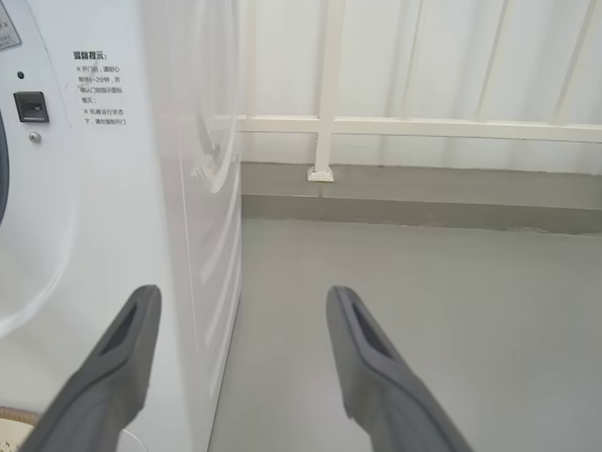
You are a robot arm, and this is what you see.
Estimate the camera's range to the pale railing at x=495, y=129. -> About 47.6 inches.
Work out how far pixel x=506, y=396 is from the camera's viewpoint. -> About 26.7 inches.
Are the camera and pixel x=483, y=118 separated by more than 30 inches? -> Yes.
